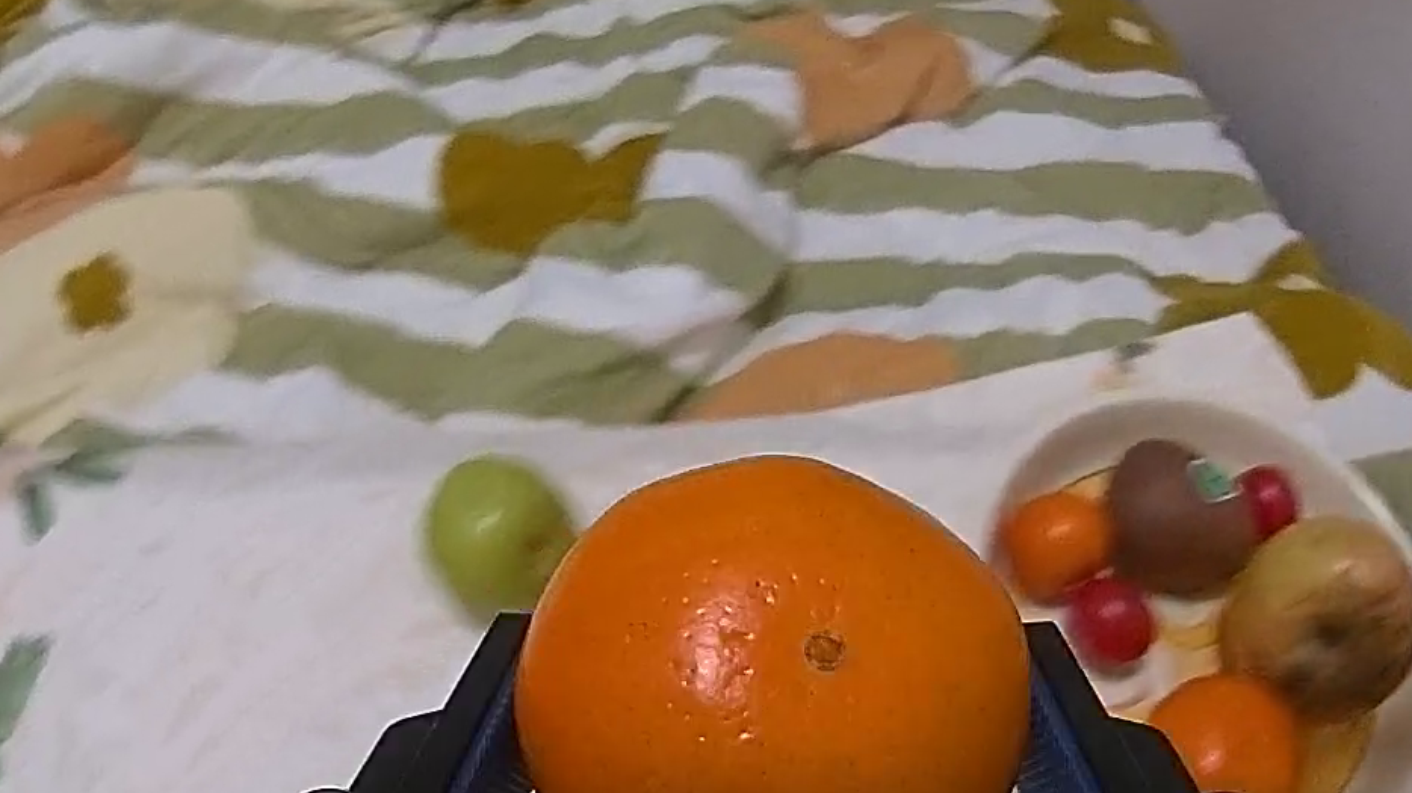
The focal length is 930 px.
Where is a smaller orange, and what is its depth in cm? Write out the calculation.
Pixel: (1055, 539)
Edges: (1034, 497), (1078, 585)
Apparent size = sqrt((1078 - 1034)^2 + (585 - 497)^2) = 98 px
True size ≈ 3.4 cm
Depth = focal length * true size / apparent size = 930 * 3.4 / 98 = 32.3 cm
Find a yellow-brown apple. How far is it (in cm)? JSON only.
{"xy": [1325, 615], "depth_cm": 25.7}
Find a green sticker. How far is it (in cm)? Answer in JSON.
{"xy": [1213, 481], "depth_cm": 30.9}
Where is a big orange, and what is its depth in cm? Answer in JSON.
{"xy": [773, 698], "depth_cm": 8.4}
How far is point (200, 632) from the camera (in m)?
0.28
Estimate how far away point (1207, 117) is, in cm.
87.0
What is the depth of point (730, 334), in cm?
62.1
